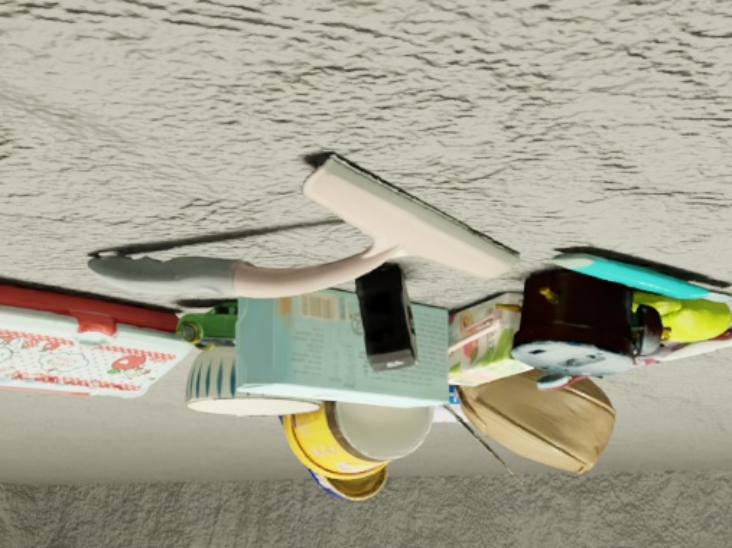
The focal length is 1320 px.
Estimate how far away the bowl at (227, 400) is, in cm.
112.9
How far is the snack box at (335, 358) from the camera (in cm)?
97.9
